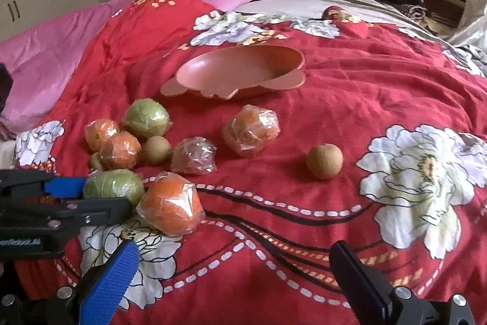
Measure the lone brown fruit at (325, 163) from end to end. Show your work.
Real size ≈ 2.5 cm
Edges: (319, 145), (331, 179)
Apparent size = sqrt((331 - 319)^2 + (179 - 145)^2) = 36 px
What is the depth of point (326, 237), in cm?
13.0
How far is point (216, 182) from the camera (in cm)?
17.8
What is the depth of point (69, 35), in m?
0.363
